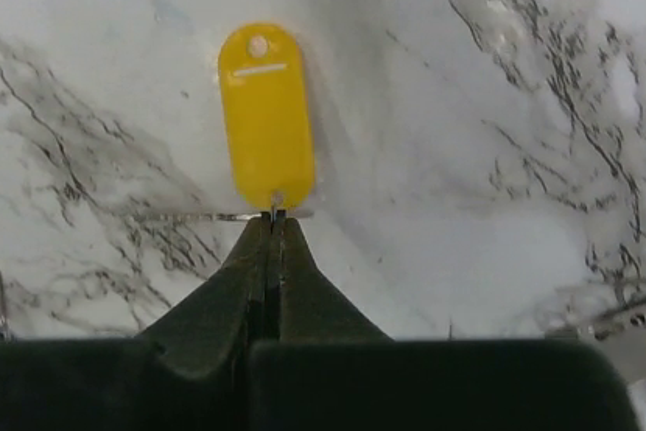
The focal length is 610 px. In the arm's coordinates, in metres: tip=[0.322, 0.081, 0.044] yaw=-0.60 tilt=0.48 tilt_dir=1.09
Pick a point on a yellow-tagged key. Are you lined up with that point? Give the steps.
Yellow-tagged key: at (262, 89)
Spot straight below the gripper: (281, 197)
Offset right in the image ≈ -0.005 m
Offset up in the image ≈ 0.030 m
Image right, in the arm's axes = (cos(yaw), sin(yaw)) = (cos(-0.60), sin(-0.60)) = (0.825, -0.565)
Image up, in the arm's axes = (-sin(yaw), cos(yaw)) = (0.565, 0.825)
Move = offset right × image right + offset up × image up = -0.005 × (0.825, -0.565) + 0.030 × (0.565, 0.825) = (0.013, 0.028) m
New position = tip + move = (0.322, 0.081) + (0.013, 0.028) = (0.335, 0.109) m
Length of the move = √(0.013² + 0.028²) = 0.031 m
Lined up (within 0.02 m)? 0.031 ≥ 0.02, so no
